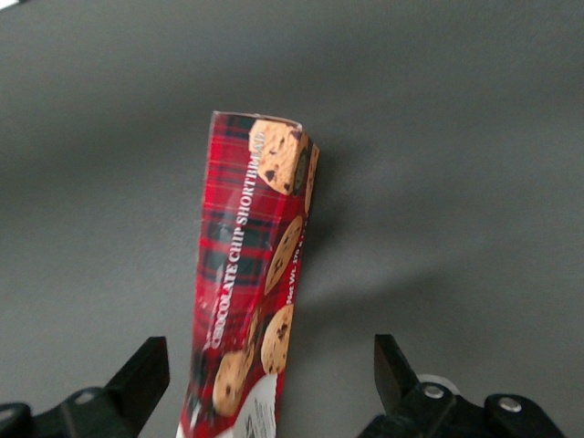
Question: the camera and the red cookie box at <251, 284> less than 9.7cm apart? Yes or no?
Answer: No.

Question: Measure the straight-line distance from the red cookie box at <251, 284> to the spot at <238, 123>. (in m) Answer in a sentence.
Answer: The segment joining the red cookie box at <251, 284> and the spot at <238, 123> has a length of 0.070m.

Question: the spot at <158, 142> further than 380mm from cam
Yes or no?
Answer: No.

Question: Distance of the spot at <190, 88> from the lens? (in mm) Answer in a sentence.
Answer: The depth of the spot at <190, 88> is 242mm.

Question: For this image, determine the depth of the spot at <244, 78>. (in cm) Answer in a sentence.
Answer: The distance between the lens and the spot at <244, 78> is 23.9cm.

